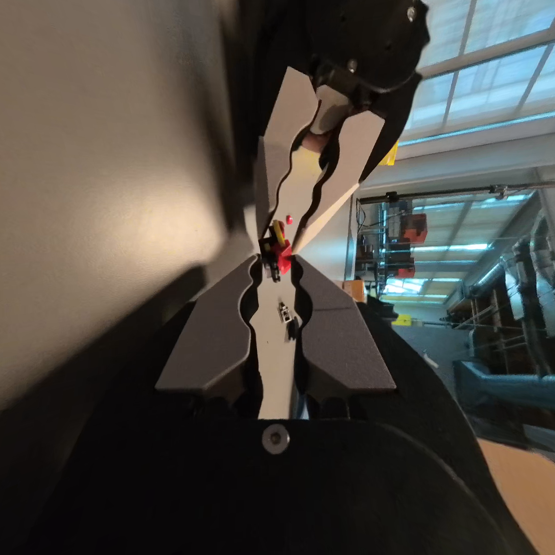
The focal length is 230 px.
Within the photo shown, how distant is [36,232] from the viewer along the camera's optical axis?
2.62 inches

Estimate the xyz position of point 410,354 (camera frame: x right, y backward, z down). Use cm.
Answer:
(4.2, -7.3, 2.4)

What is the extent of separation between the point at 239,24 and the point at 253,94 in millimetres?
38

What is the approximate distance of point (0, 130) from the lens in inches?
2.36

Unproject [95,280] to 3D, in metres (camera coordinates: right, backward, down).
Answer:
(-0.063, -0.080, 0.001)

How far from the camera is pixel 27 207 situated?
65 mm

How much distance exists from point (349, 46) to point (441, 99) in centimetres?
343.3

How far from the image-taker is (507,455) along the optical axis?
1.308 ft

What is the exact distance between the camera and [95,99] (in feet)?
0.261

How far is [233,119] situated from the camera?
152 millimetres

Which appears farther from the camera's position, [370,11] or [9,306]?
[370,11]

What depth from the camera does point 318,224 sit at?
0.163 meters

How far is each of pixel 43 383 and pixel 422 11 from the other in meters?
0.250

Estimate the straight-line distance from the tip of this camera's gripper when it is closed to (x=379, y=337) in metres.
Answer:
0.089

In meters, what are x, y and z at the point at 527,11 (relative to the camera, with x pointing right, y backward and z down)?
(1.998, -1.864, -2.125)

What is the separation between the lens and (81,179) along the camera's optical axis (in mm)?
76

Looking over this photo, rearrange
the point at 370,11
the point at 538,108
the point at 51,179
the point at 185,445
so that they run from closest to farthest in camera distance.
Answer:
1. the point at 185,445
2. the point at 51,179
3. the point at 370,11
4. the point at 538,108

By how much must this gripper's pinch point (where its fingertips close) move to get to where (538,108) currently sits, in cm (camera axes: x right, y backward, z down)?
(274.1, -228.8, -175.5)

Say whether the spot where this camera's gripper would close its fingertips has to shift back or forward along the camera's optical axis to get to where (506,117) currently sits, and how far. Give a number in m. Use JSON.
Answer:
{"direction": "forward", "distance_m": 2.414}

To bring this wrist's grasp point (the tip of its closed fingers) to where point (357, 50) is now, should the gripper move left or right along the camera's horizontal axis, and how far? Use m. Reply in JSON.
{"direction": "right", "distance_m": 0.047}

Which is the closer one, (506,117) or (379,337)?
(379,337)

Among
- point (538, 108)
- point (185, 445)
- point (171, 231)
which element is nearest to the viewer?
point (185, 445)

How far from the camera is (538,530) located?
0.350 m

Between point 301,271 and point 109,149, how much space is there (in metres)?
0.090

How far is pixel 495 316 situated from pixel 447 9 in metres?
4.736

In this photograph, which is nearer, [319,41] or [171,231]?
[171,231]

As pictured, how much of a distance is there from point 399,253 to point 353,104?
4.919m
